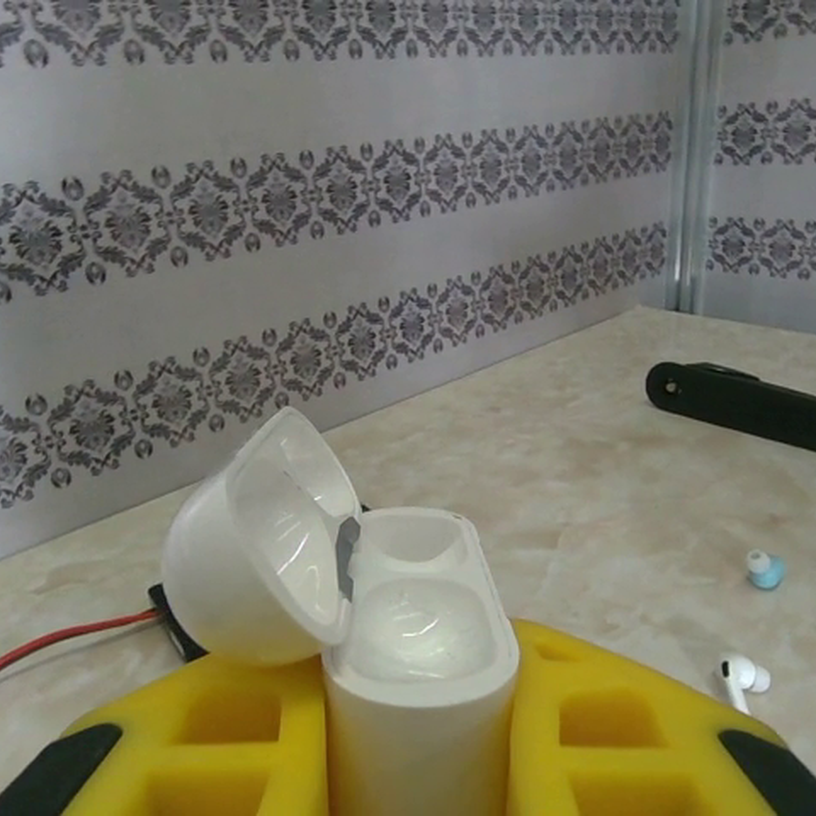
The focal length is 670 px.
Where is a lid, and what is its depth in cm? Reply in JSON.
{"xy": [237, 612], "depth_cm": 6.2}
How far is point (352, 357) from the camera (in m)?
0.61
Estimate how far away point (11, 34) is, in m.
0.39
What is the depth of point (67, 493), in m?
0.48
